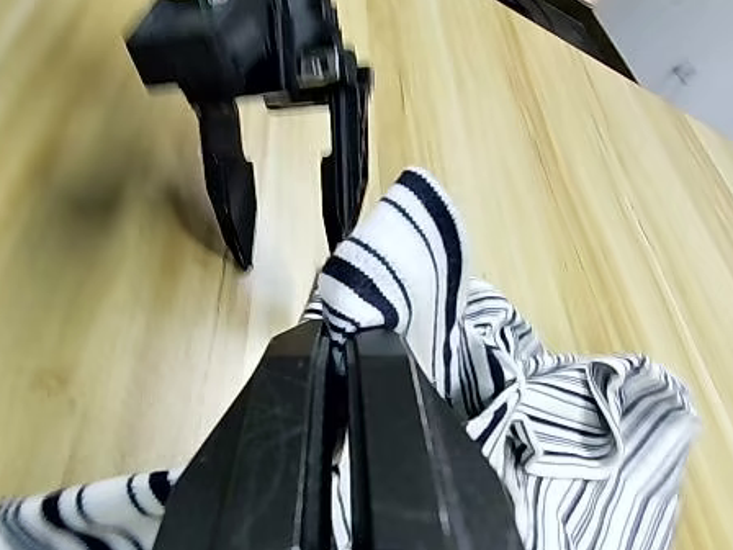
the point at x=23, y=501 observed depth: 6.0 inches
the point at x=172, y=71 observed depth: 6.3 inches
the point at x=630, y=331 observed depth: 15.1 inches
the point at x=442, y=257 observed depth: 4.5 inches
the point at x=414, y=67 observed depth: 18.1 inches
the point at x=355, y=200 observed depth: 8.7 inches
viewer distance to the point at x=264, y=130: 12.3 inches
